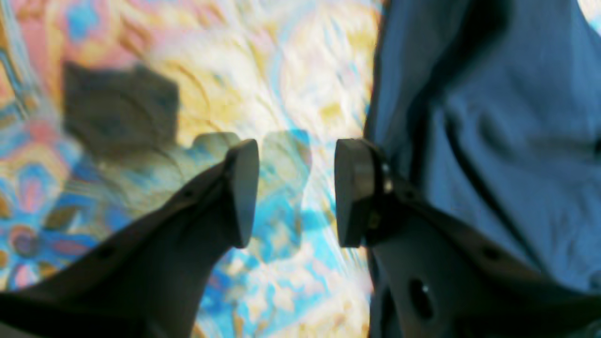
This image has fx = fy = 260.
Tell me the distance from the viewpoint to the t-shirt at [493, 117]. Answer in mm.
182 millimeters.
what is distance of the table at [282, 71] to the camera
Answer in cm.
13.9 centimeters.
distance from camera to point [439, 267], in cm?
6.5 centimeters.
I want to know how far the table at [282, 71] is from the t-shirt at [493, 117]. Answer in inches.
6.1 inches.
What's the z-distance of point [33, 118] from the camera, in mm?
113 millimeters.
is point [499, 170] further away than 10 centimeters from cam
Yes.
